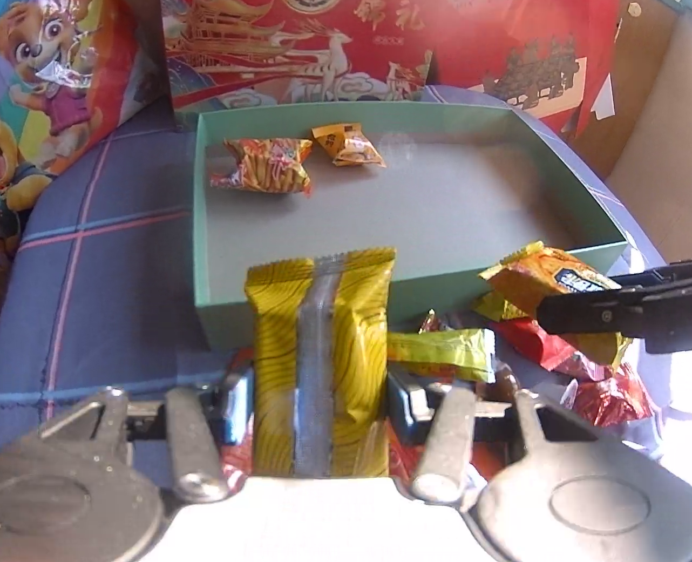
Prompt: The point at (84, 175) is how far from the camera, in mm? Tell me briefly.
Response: The point at (84, 175) lies at roughly 377 mm from the camera.

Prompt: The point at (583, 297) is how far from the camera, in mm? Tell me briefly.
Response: The point at (583, 297) lies at roughly 156 mm from the camera.

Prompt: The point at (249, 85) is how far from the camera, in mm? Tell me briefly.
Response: The point at (249, 85) lies at roughly 419 mm from the camera.

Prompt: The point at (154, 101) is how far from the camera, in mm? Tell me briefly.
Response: The point at (154, 101) lies at roughly 477 mm from the camera.

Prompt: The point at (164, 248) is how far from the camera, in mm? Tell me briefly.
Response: The point at (164, 248) lies at roughly 324 mm from the camera.

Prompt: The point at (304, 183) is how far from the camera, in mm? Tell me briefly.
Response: The point at (304, 183) lies at roughly 346 mm from the camera.

